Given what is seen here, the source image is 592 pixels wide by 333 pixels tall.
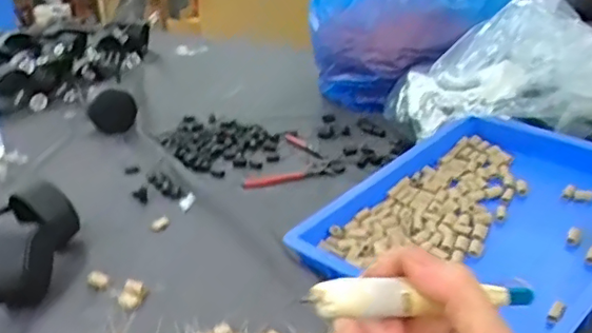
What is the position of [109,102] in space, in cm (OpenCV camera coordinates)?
(-28.5, -9.7, 96.4)

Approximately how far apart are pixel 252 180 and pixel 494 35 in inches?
15.08

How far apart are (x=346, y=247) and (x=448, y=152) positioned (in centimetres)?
22.2

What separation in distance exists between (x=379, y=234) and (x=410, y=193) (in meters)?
0.08

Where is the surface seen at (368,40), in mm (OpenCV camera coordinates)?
(114, -198, 995)

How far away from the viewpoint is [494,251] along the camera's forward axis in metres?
0.64

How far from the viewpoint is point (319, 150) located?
926 mm

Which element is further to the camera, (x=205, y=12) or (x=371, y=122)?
(x=205, y=12)

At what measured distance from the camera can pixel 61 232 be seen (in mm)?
663

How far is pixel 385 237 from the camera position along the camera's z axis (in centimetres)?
66.9

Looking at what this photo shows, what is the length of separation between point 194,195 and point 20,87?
0.50 metres

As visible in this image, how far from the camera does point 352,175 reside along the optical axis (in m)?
0.84

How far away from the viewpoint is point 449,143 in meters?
0.80

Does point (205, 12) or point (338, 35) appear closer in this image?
point (338, 35)

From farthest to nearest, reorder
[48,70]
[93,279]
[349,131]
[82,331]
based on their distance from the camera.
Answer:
[48,70], [349,131], [93,279], [82,331]

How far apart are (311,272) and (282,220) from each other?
11.2 cm

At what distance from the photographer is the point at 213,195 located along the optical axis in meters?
0.77

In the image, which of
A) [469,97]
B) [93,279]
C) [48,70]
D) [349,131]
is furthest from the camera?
[48,70]

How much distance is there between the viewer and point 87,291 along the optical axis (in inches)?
24.56

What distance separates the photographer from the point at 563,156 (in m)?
0.74

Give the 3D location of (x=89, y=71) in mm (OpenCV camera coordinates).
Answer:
(-396, -183, 1210)

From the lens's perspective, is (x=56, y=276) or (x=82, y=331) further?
(x=56, y=276)

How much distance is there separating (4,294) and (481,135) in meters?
0.57
